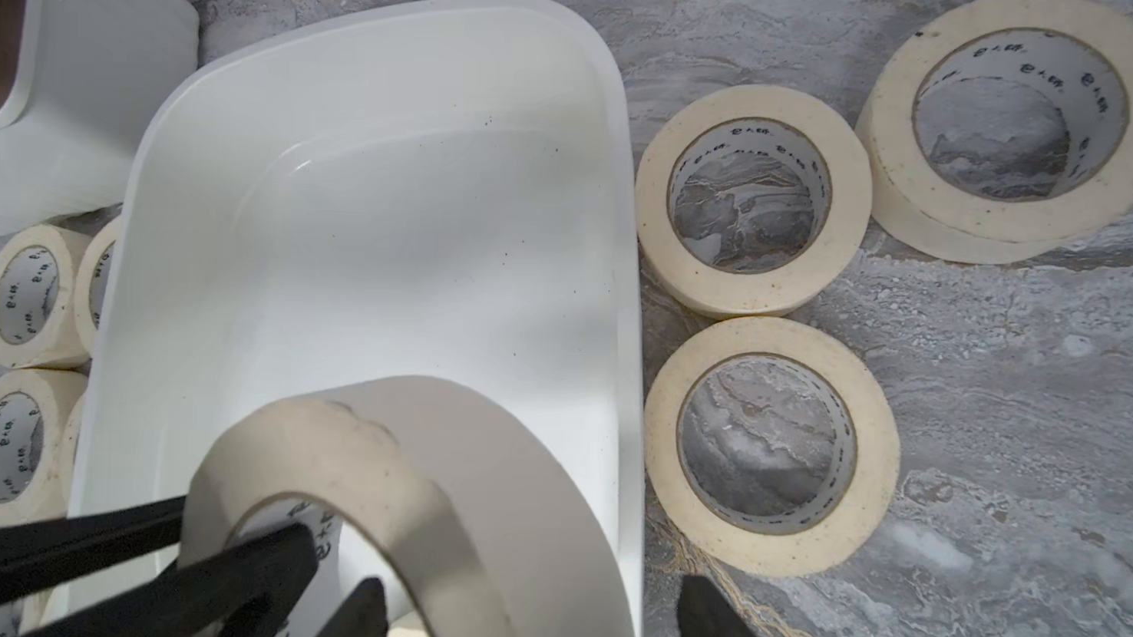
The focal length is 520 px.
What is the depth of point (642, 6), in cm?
35.1
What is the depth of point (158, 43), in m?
0.432
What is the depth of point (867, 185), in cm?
25.5
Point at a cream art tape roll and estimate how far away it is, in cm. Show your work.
Position in the image: (1055, 42)
Edges: (969, 4), (1064, 242)
Apparent size = sqrt((1064 - 969)^2 + (242 - 4)^2) = 256 px
Actual size ≈ 11.9 cm
Depth = focal length * actual size / apparent size = 520 * 11.9 / 256 = 24.2 cm
